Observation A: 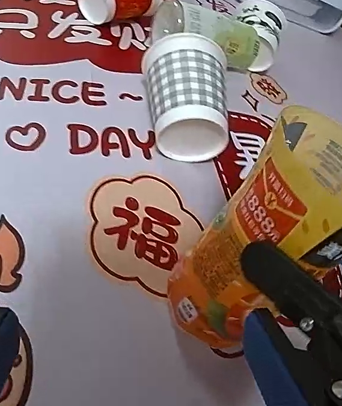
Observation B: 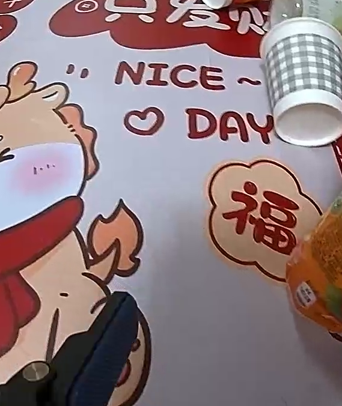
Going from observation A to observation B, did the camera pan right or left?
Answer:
left
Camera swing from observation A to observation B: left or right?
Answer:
left
